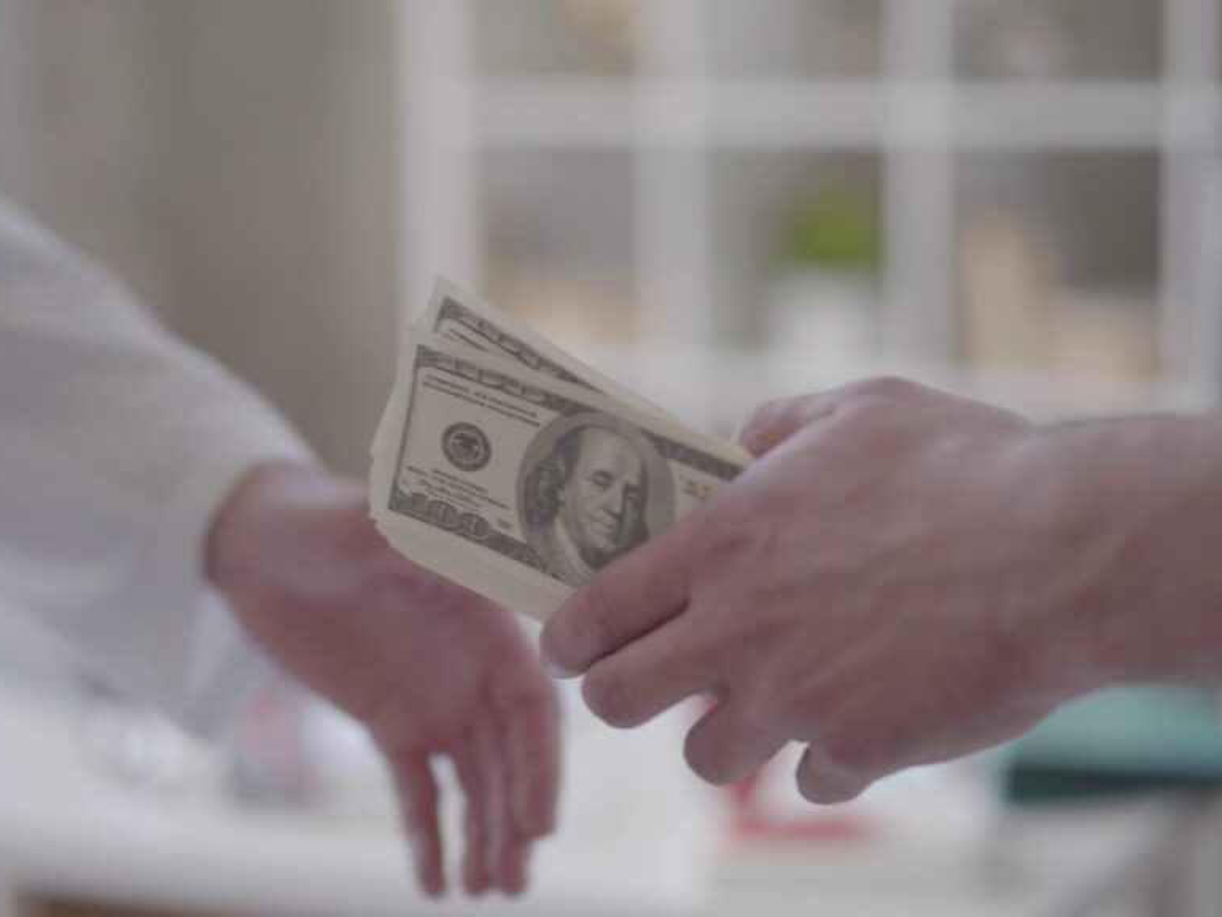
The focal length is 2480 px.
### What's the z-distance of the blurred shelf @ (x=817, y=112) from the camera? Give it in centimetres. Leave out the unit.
334.6

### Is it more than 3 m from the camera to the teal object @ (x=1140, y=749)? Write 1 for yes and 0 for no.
0

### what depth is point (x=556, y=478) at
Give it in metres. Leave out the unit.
1.155

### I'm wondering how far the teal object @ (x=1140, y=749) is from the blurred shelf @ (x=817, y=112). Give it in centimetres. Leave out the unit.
140.4

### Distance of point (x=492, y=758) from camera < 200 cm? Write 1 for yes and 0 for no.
1

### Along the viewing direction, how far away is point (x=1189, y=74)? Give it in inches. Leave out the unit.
118.0

